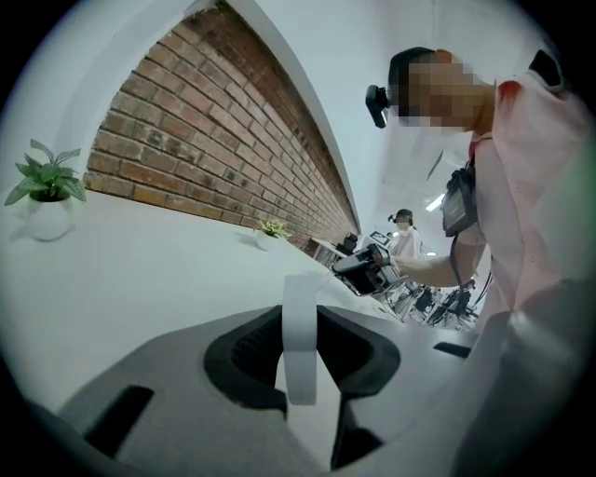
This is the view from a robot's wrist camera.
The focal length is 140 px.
Query: If I'm looking through this camera, how far away is the surface at (293, 117)?
(A) 1.247 m
(B) 0.609 m
Result: B
Query: Am I right that the case @ (300, 353) is closer to the camera than the surface at (249, 129), or not?
(A) No
(B) Yes
Result: B
Query: i need the depth for the surface at (171, 178)
(A) 0.200 m
(B) 0.356 m
Result: B
Query: What depth would a depth sensor at the camera report for the surface at (319, 252)?
(A) 1.610 m
(B) 0.855 m
Result: A
